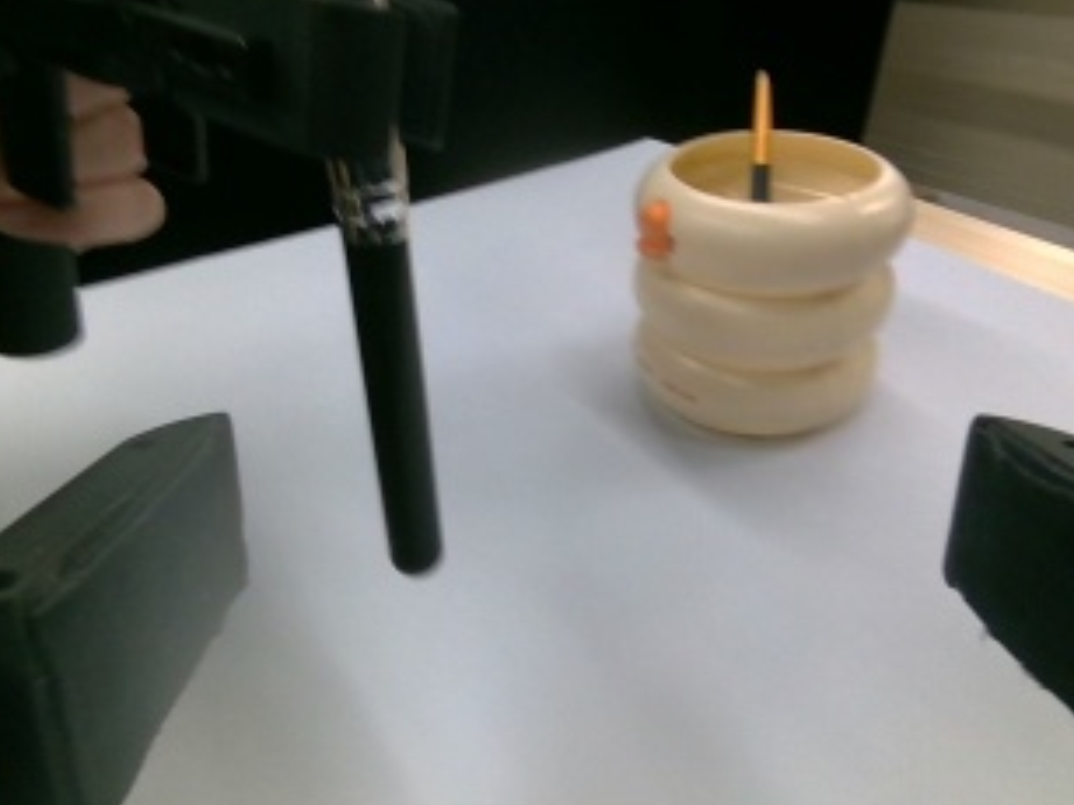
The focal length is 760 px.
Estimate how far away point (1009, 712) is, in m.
0.209
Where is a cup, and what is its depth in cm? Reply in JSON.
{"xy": [760, 271], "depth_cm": 26.1}
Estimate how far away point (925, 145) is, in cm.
147.1
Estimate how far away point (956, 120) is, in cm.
140.6
